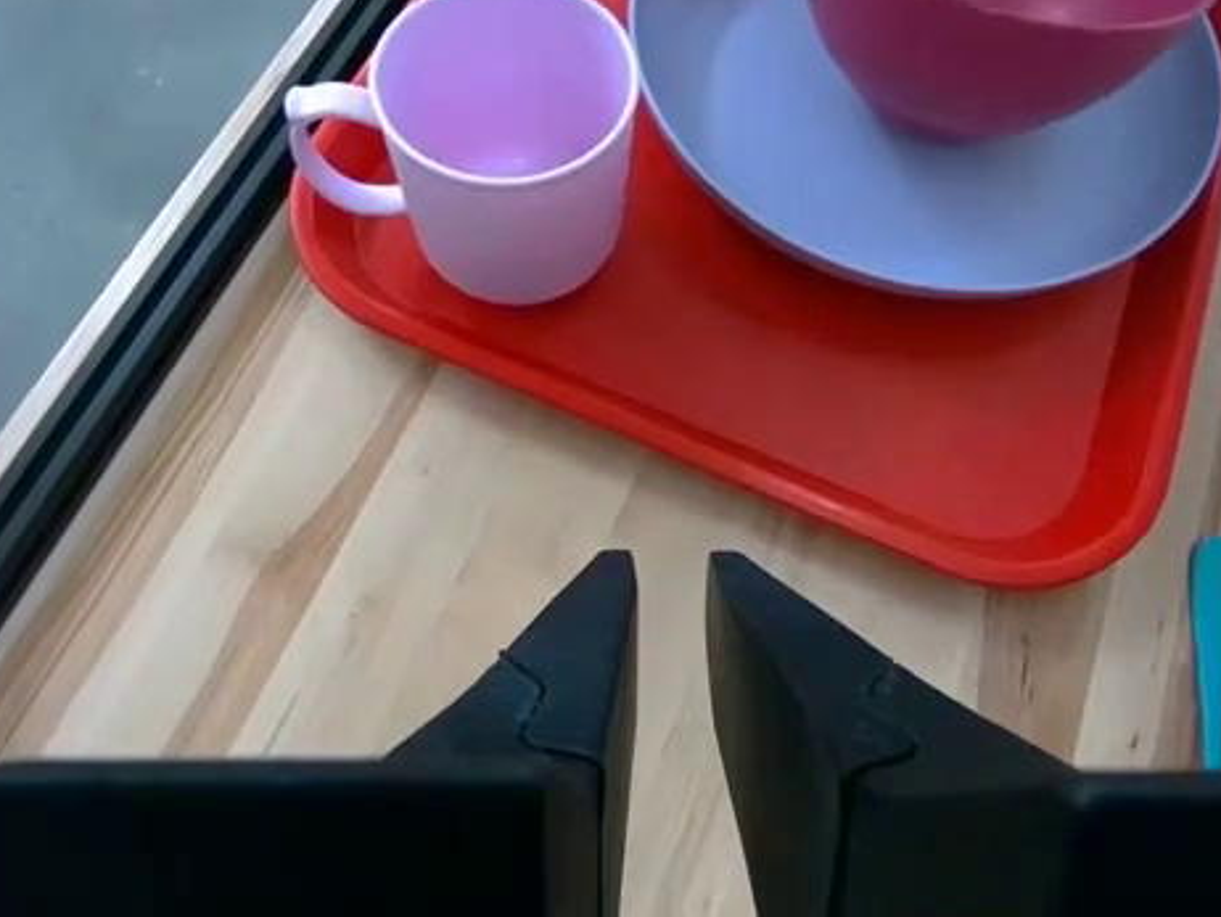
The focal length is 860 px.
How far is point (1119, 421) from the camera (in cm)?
32.7
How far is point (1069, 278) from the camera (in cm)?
31.4
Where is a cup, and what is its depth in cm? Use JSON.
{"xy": [500, 96], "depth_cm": 31.5}
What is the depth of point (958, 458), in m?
0.328
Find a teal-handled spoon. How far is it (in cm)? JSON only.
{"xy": [1217, 558], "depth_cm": 31.6}
